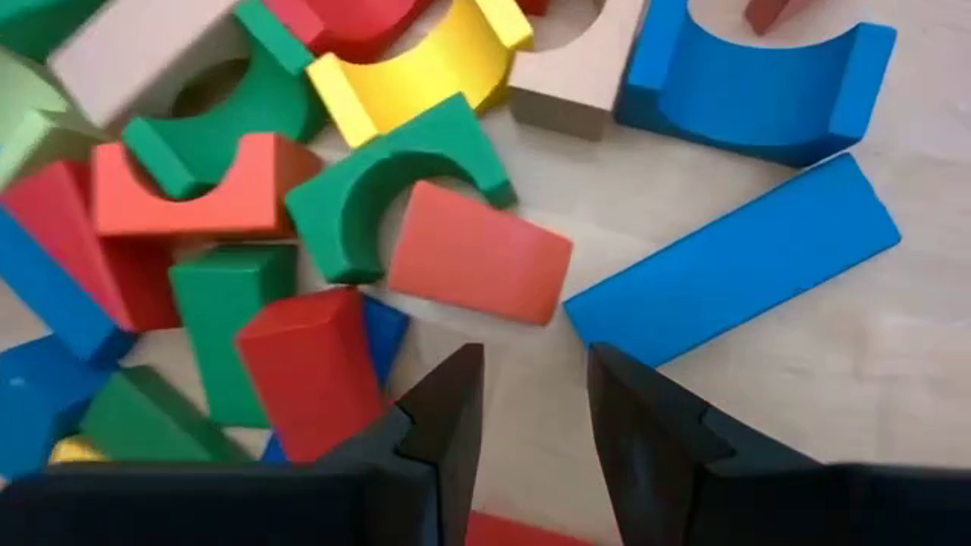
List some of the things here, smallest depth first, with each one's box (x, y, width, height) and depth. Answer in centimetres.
blue arch block: [616, 0, 281, 167]; 12.9 cm
beige wooden block: [508, 0, 137, 140]; 13.1 cm
red rectangular block: [388, 182, 184, 143]; 13.4 cm
red rectangular block: [235, 288, 149, 175]; 13.4 cm
blue rectangular block: [564, 155, 337, 212]; 13.5 cm
green arch block: [285, 94, 231, 190]; 14.0 cm
red arch block: [94, 133, 229, 105]; 14.4 cm
yellow arch block: [306, 0, 227, 147]; 14.7 cm
beige wooden block: [47, 0, 200, 132]; 15.0 cm
green arch block: [123, 2, 203, 198]; 15.1 cm
green rectangular block: [170, 244, 127, 184]; 15.4 cm
blue arch block: [262, 294, 149, 169]; 15.5 cm
light green block: [0, 49, 108, 142]; 15.5 cm
red rectangular block: [0, 161, 181, 171]; 15.6 cm
blue rectangular block: [0, 335, 117, 144]; 16.1 cm
green rectangular block: [80, 366, 170, 97]; 16.4 cm
blue rectangular block: [0, 206, 135, 155]; 17.0 cm

